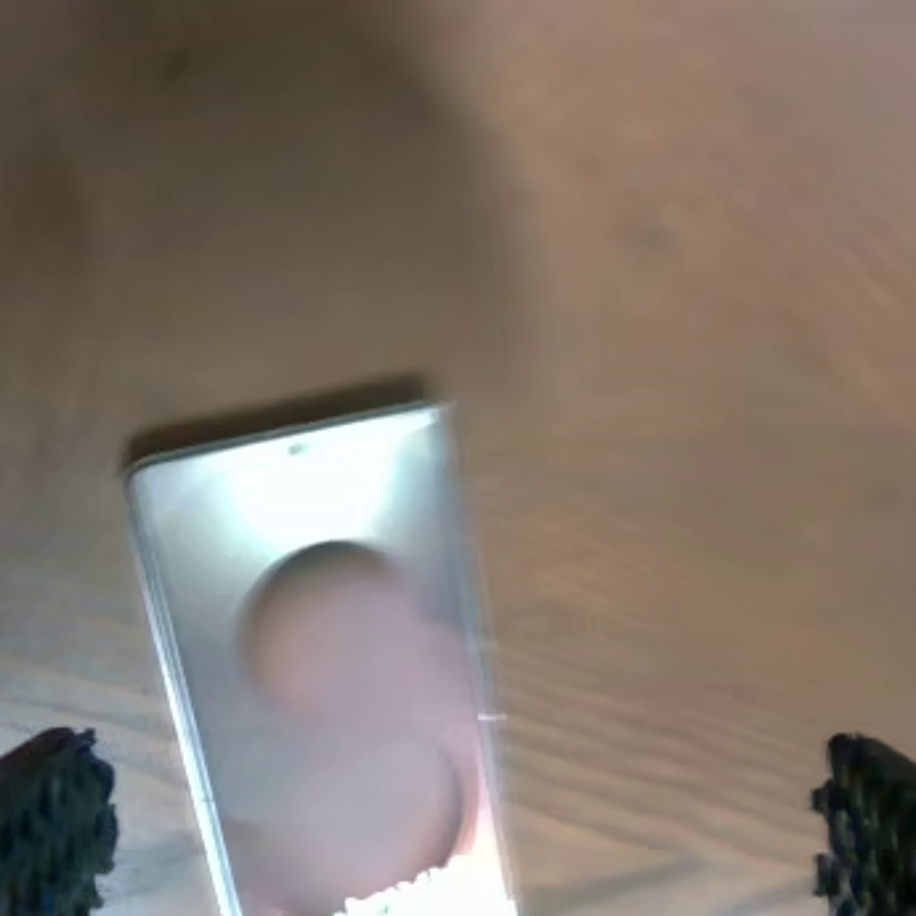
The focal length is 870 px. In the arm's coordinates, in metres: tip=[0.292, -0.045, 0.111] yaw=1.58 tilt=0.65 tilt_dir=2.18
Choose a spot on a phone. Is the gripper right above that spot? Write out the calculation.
Phone: at (314, 609)
Going straight down, the gripper lands at: (198, 577)
Offset right in the image ≈ 0.027 m
Offset up in the image ≈ -0.011 m
Image right, in the arm's axes = (cos(yaw), sin(yaw)) = (cos(1.58), sin(1.58)) = (-0.009, 1.000)
Image up, in the arm's axes = (-sin(yaw), cos(yaw)) = (-1.000, -0.009)
Move = offset right × image right + offset up × image up = 0.027 × (-0.009, 1.000) + (-0.011) × (-1.000, -0.009) = (0.011, 0.027) m
Goal = tip + move = (0.292, -0.045) + (0.011, 0.027) = (0.303, -0.018) m
Distance to move = √(0.011² + 0.027²) = 0.029 m
Lined up (within 0.02 m)? 0.029 ≥ 0.02, so no
